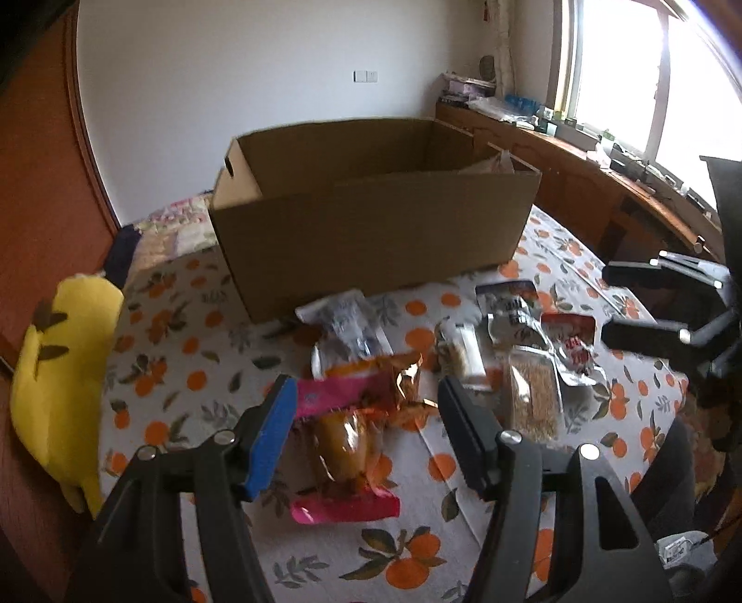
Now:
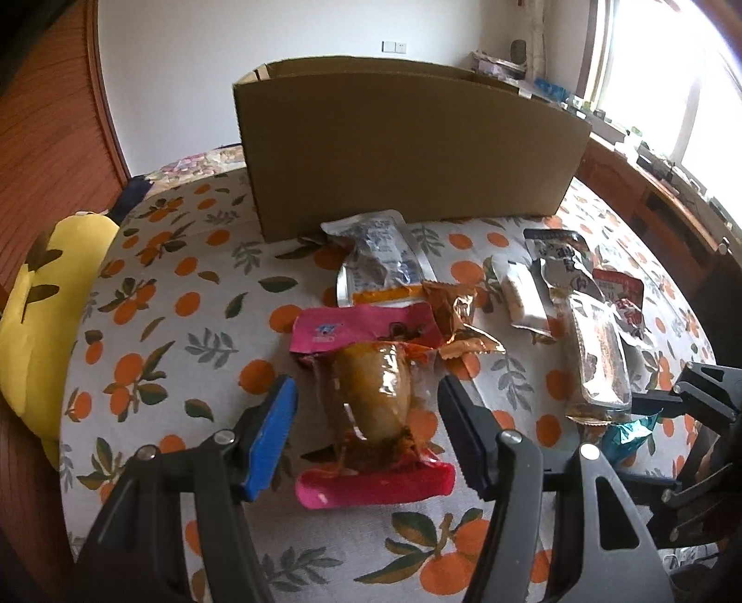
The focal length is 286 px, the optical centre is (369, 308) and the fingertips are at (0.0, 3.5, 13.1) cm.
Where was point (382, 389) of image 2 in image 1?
[344, 447]
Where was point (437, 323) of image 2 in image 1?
[390, 391]
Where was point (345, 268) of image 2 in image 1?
[317, 348]
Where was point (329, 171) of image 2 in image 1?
[297, 269]
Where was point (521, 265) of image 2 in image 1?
[468, 325]
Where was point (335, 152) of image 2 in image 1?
[300, 254]
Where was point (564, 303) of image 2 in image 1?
[505, 357]
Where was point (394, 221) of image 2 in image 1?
[356, 300]
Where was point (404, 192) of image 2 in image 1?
[365, 272]
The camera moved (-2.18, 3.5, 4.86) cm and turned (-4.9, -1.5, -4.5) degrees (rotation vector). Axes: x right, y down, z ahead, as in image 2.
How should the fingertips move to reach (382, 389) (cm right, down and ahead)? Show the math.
Match in image 1: (344, 447)
Lens distortion: too large to triangulate
Estimated depth ≈ 10.9 cm
Right of the camera = (x - centre x) × depth / focal length = (382 - 369) × 10.9 / 286 = 0.5 cm
Down from the camera = (y - centre y) × depth / focal length = (389 - 308) × 10.9 / 286 = 3.1 cm
From the fingertips = (right, down, depth) - fingertips = (0.5, 3.1, 10.9) - (0.0, 3.5, 13.1) = (0.5, -0.4, -2.2) cm
Is that point where the fingertips would close? yes
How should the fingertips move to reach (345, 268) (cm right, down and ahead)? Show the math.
Match in image 1: (317, 348)
Lens distortion: small
Without the rotation = (317, 348) rotated by (4.9, 1.5, 4.5) degrees = (323, 319)
Disparity in y = 319 - 268 = 51 px
Pixels from centre = 319 - 308 = 11 px
Depth = (focal length × move down - pixels from centre × move ahead) / disparity = (286 × 3.5 - 11 × 4.86) / 51 = (1001 - 53.46) / 51 = 947.54 / 51 = 18.6 cm
Right of the camera = (x - centre x) × depth / focal length = (345 - 369) × 18.6 / 286 = -1.6 cm
Down from the camera = (y - centre y) × depth / focal length = (268 - 308) × 18.6 / 286 = -2.6 cm
From the fingertips = (right, down, depth) - fingertips = (-1.6, -2.6, 18.6) - (0.0, 3.5, 13.1) = (-1.6, -6.1, 5.5) cm
Is that point where the fingertips would close? no
